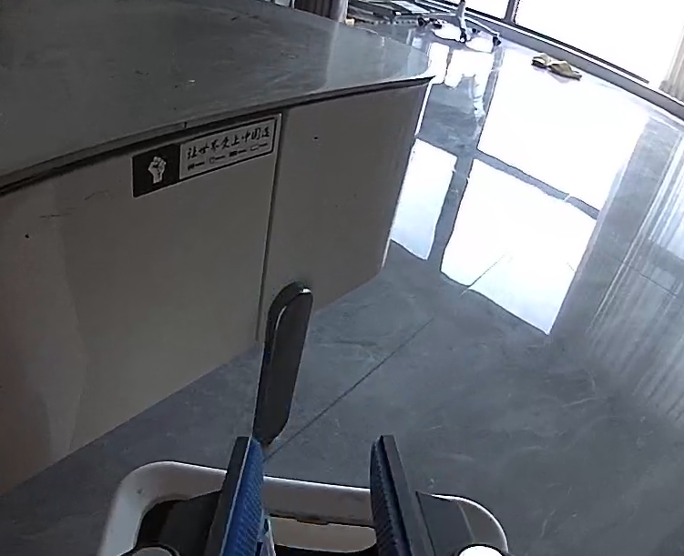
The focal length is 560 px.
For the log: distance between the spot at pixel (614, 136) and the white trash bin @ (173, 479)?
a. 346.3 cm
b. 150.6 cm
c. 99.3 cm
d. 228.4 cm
d.
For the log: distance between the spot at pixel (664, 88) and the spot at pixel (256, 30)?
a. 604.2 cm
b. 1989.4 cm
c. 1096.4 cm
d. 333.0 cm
d.
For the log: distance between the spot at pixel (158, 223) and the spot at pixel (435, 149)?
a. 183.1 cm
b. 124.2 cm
b.
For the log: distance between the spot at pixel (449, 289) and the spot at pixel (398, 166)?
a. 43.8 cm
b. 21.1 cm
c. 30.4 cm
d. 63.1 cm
a.
